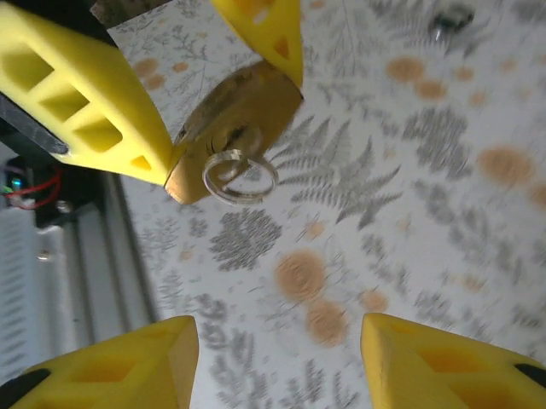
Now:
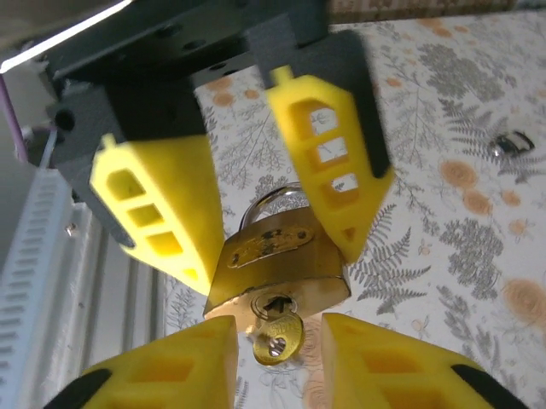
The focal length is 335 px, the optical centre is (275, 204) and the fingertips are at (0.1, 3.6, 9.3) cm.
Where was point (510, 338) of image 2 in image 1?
[495, 205]
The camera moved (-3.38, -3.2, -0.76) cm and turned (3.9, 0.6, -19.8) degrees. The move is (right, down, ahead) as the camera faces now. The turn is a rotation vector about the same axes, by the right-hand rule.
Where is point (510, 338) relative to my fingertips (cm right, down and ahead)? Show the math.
In image 1: (495, 205)
Lens distortion: small
Without the rotation = (495, 205) rotated by (-3.9, -0.6, 19.8) degrees = (475, 302)
Parallax in y = 302 - 338 = -36 px
Pixels from centre = 302 - 204 = 98 px
Depth = (focal length × move down - pixels from centre × move ahead) / parallax = (335 × (-3.2) - 98 × (-0.76)) / (-36) = (-1072 - (-74.48)) / (-36) = -997.52 / (-36) = 27.7 cm
Right of the camera ≈ 19.8 cm
Down from the camera ≈ 11.3 cm
Offset = (right, down, depth) - fingertips = (19.8, 11.3, 27.7) - (0.1, 3.6, 9.3) = (19.7, 7.7, 18.4) cm
Between the fingers? no
